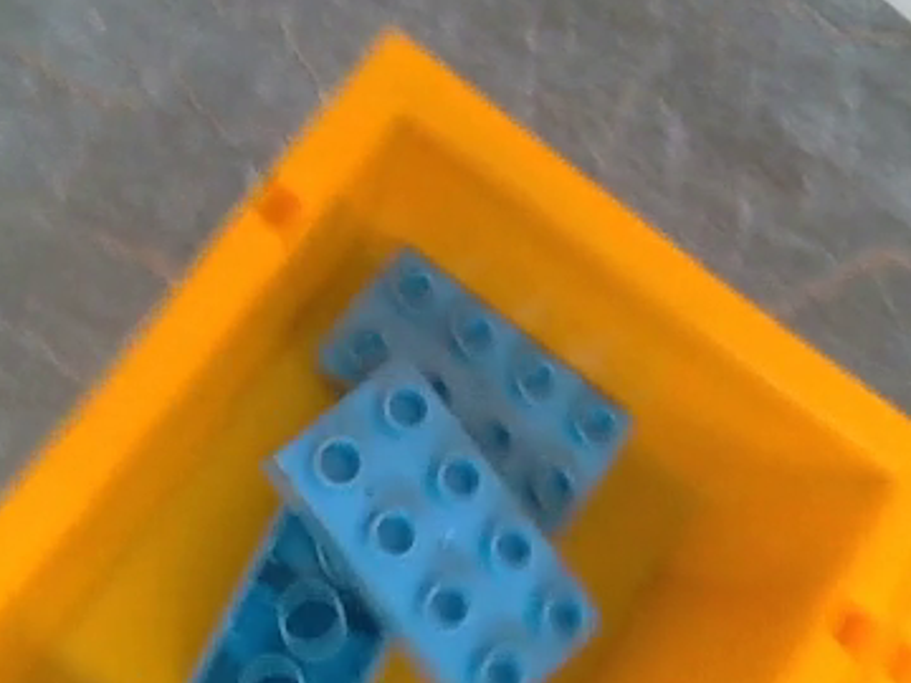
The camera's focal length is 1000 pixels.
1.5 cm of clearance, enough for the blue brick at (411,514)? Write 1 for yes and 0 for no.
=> 0
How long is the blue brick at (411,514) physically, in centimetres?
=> About 6.3 cm, I think.
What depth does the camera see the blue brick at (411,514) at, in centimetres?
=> It's 18.1 cm away.
